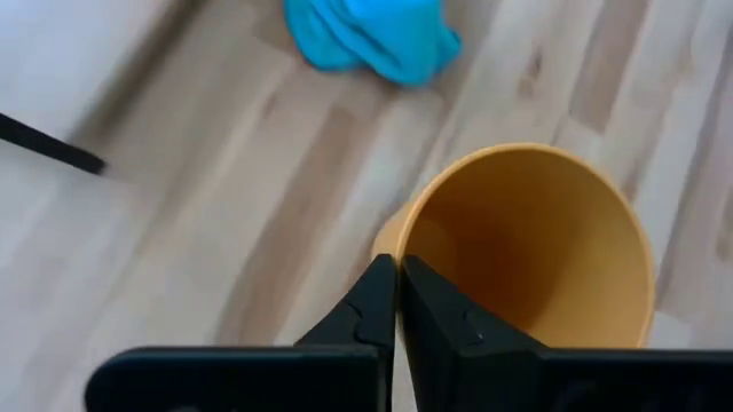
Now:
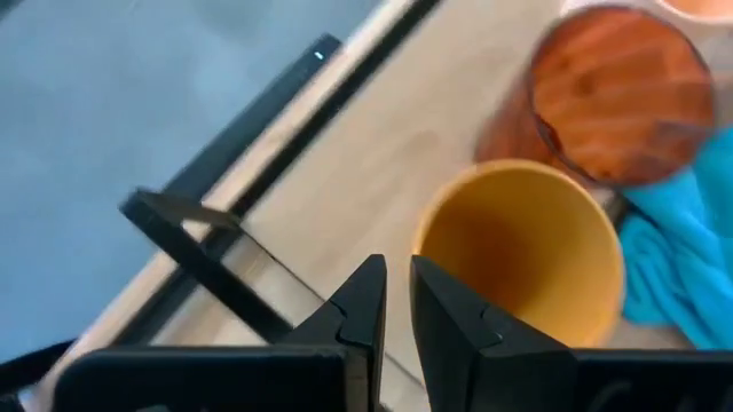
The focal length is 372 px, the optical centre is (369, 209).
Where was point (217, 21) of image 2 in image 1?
out of view
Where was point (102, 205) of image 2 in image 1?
out of view
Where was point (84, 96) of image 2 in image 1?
out of view
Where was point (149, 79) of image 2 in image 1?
out of view
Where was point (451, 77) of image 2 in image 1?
out of view
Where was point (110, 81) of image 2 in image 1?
out of view
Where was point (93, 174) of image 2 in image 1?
out of view
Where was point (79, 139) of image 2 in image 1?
out of view
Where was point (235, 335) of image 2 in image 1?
out of view
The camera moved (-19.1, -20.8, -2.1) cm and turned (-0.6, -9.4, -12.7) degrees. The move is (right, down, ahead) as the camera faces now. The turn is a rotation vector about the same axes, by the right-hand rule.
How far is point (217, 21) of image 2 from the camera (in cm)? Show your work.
In image 1: out of view, so can't triangulate
Estimated depth: about 118.0 cm
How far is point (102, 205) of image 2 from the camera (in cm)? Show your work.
In image 1: out of view, so can't triangulate
Estimated depth: about 109.9 cm
